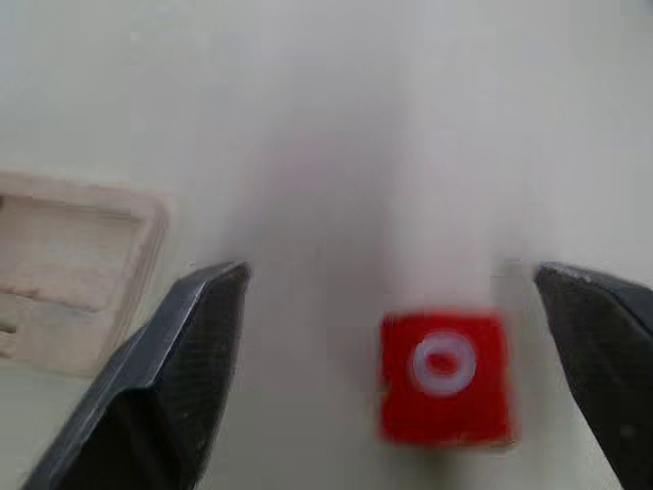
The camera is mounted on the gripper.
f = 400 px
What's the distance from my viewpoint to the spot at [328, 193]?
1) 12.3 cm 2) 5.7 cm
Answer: 1
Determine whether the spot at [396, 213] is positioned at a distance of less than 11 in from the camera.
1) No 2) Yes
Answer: 2
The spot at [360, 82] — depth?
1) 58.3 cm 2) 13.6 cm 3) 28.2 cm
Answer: 2
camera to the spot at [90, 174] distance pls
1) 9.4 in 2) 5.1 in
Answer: 2
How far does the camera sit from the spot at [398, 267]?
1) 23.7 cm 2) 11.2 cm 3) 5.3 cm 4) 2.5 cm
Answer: 2
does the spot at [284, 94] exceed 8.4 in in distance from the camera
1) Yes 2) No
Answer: 2
